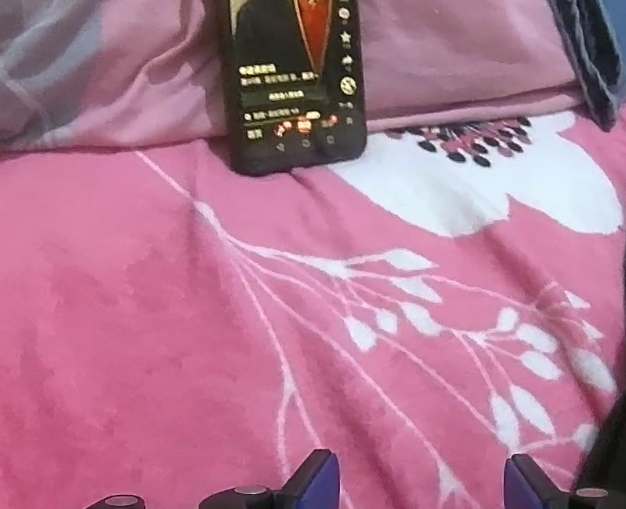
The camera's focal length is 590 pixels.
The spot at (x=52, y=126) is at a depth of 25 cm.
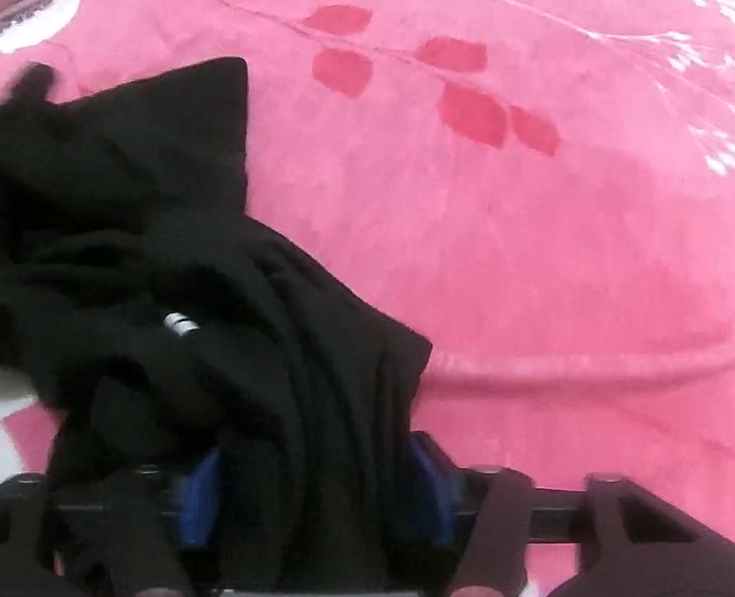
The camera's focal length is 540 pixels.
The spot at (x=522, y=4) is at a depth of 38 cm.
